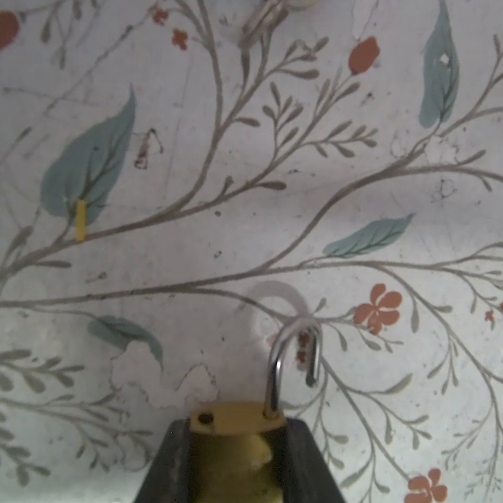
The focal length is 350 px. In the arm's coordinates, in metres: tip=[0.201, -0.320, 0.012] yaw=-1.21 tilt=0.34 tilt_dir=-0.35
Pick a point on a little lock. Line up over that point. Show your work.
Little lock: at (232, 471)
Where the gripper would land: (234, 441)
Error right in the image ≈ -0.003 m
Error up in the image ≈ 0.003 m
Image right, in the arm's axes = (cos(yaw), sin(yaw)) = (cos(-1.21), sin(-1.21)) = (0.353, -0.936)
Image up, in the arm's axes = (-sin(yaw), cos(yaw)) = (0.936, 0.353)
Move = error right * image right + error up * image up = -0.003 * (0.353, -0.936) + 0.003 * (0.936, 0.353) = (0.002, 0.004) m
Target = tip + move = (0.201, -0.320) + (0.002, 0.004) = (0.203, -0.316) m
Distance to move = sqrt(0.002^2 + 0.004^2) = 0.004 m
Lined up before moving (within 0.02 m)? 0.004 < 0.02, so yes
